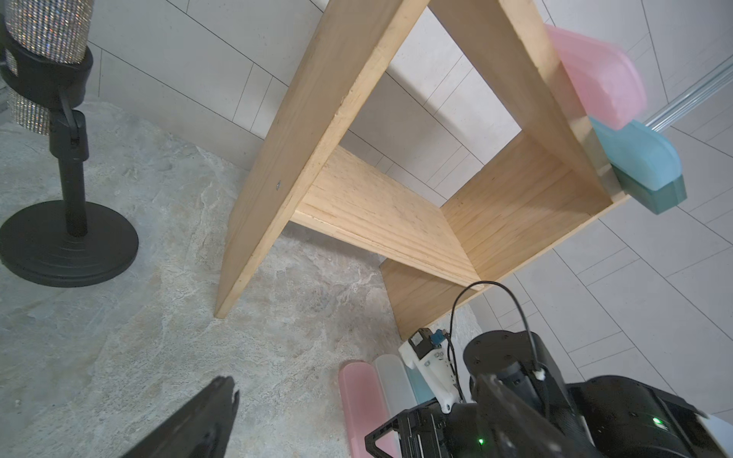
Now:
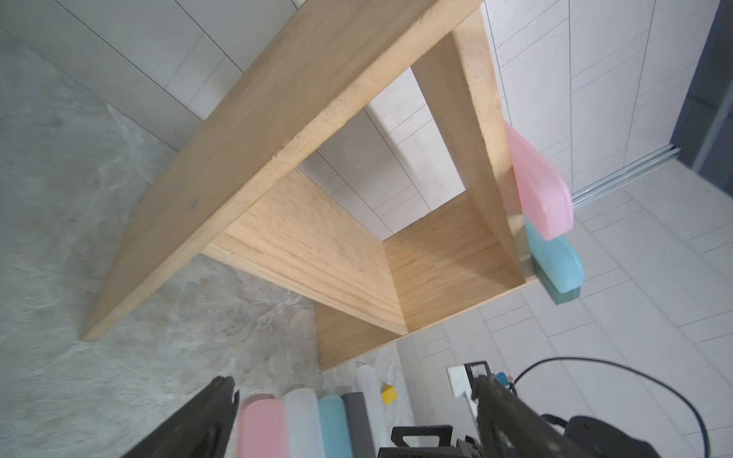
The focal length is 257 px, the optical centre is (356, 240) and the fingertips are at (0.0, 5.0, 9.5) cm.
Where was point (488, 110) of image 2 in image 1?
[519, 8]
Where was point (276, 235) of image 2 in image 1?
[343, 203]
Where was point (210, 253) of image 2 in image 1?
[296, 219]
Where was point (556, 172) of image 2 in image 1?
[613, 49]
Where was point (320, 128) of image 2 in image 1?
[368, 76]
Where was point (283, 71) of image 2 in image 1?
[326, 56]
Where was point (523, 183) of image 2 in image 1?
[577, 72]
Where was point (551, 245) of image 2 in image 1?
[627, 135]
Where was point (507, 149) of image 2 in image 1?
[550, 43]
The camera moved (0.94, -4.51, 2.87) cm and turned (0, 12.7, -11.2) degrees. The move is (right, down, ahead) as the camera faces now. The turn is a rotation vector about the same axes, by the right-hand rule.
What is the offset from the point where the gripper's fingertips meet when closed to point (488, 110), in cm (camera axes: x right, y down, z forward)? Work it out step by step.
Same point in image 1: (519, 8)
Lens distortion: small, but non-square pixels can throw off triangulation
Estimated depth ≈ 15.8 cm
Right of the camera ≈ 8.1 cm
Down from the camera ≈ -7.5 cm
From the fingertips = (right, down, depth) − fingertips = (8.1, -7.5, 15.8) − (0.0, 5.0, 9.5) = (8.1, -12.5, 6.3) cm
Between the fingers? no
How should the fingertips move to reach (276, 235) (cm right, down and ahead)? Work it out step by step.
Same point in image 1: (343, 203)
Lens distortion: small, but non-square pixels can throw off triangulation
Estimated depth ≈ 27.3 cm
Right of the camera = (x − centre x) × depth ÷ focal length = (276 − 356) × 27.3 ÷ 257 = -8.5 cm
Down from the camera = (y − centre y) × depth ÷ focal length = (235 − 240) × 27.3 ÷ 257 = -0.5 cm
From the fingertips = (right, down, depth) − fingertips = (-8.5, -0.5, 27.3) − (0.0, 5.0, 9.5) = (-8.5, -5.5, 17.8) cm
Between the fingers? no
